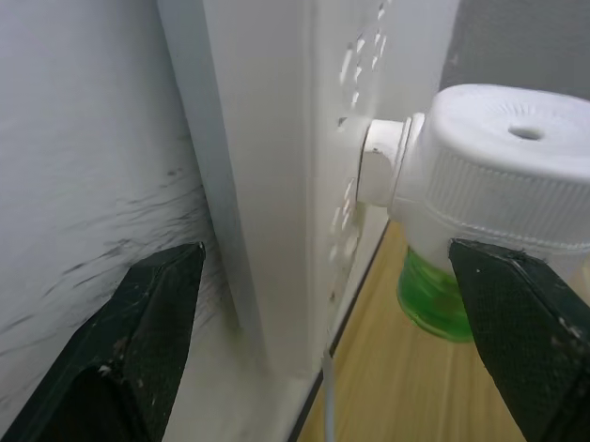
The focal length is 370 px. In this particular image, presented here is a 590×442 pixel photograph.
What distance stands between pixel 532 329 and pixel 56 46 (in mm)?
94

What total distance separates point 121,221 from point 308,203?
3.9cm

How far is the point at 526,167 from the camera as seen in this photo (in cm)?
8.3

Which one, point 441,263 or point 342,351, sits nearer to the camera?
point 441,263

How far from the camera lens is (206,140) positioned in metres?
0.077

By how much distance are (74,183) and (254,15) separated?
4.3cm

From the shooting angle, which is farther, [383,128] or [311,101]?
[383,128]

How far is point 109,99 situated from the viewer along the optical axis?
67mm

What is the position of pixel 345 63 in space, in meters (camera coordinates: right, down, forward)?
(0.010, -0.032, 0.076)

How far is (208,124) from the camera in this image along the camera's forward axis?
74mm

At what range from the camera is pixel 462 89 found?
115 mm

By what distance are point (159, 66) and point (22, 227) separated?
0.126 feet

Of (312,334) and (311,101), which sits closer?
(311,101)

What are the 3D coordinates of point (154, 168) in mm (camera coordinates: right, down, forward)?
(-30, -11, 80)

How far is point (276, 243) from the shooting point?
88mm

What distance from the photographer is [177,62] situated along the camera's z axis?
0.070 meters

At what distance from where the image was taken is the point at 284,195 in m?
0.078
